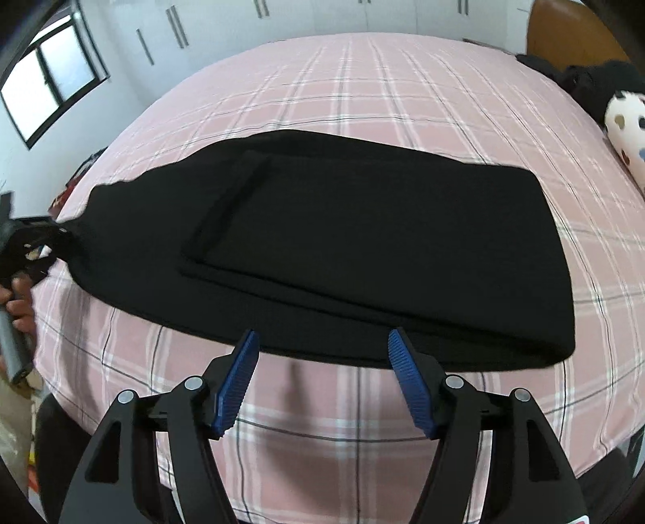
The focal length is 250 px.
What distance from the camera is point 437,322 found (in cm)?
13.4

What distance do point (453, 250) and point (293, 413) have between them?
0.143 metres

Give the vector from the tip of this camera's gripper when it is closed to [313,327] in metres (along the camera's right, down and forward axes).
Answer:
(-0.007, -0.002, 0.012)

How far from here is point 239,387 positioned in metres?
0.084

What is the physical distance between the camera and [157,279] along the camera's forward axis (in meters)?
0.166

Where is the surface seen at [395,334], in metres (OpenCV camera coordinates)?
(0.034, 0.031, 0.110)

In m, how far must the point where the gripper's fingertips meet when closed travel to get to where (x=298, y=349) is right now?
0.019

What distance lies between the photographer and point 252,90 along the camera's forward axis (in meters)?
0.345

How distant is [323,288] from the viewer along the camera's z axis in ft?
0.495

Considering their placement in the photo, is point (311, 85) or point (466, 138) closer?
point (466, 138)

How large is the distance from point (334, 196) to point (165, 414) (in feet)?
0.579

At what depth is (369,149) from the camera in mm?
222

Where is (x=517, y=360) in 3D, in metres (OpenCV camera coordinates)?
(0.121, 0.058, 0.112)

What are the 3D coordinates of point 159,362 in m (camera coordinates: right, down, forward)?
(-0.111, 0.064, 0.134)

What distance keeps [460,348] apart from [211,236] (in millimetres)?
188

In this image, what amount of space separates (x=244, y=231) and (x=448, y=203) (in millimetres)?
159

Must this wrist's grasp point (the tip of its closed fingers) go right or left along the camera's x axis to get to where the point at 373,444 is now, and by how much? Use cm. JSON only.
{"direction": "right", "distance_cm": 2.5}

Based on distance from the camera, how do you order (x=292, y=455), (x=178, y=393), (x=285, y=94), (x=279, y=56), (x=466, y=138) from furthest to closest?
(x=279, y=56), (x=285, y=94), (x=466, y=138), (x=292, y=455), (x=178, y=393)

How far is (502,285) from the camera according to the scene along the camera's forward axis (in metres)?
0.136

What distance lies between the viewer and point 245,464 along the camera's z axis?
0.100 m

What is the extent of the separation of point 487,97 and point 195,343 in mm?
563

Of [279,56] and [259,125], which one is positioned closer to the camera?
[259,125]

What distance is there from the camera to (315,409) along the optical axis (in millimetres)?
116

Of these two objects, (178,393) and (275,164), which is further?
(275,164)

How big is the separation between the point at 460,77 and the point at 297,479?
2.201 ft

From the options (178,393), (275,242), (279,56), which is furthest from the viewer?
(279,56)

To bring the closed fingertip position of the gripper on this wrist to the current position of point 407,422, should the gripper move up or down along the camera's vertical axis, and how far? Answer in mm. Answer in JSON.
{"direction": "down", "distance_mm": 46}
